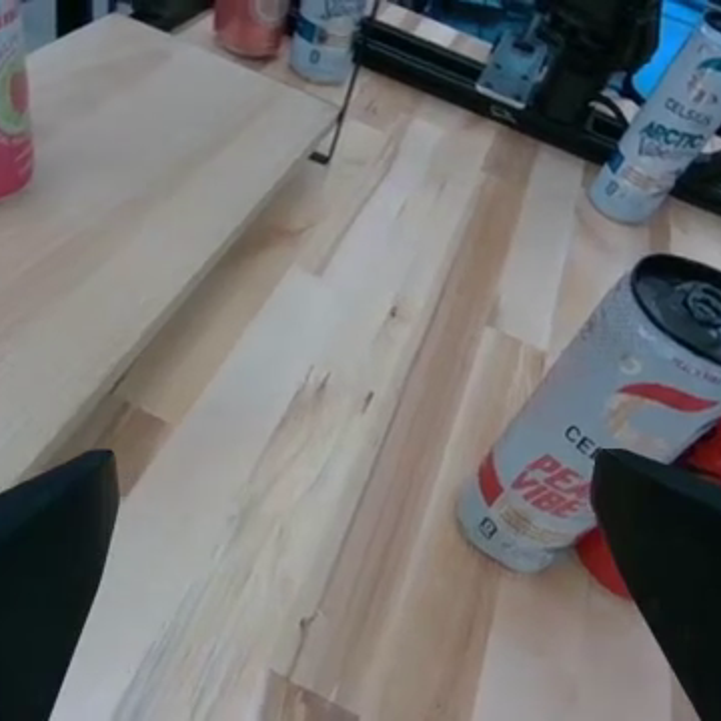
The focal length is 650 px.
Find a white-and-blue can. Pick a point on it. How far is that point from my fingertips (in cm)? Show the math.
Where the fingertips would meet: pixel (356, 480), depth ≈ 11.0 cm
White-and-blue can: pixel (333, 49), depth ≈ 57.3 cm
Forward = object depth - fingertip depth = 57.3 - 11.0 = 46.3 cm
Right of the fingertips ≈ 2.3 cm
Down from the fingertips ≈ -30.1 cm
Total distance = sqrt(forward^2 + right^2 + down^2) = sqrt(46.3^2 + 2.3^2 + (-30.1)^2) = 55.3 cm
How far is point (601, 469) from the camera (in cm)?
10.6
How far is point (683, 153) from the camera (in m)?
0.51
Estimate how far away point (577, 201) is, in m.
0.57
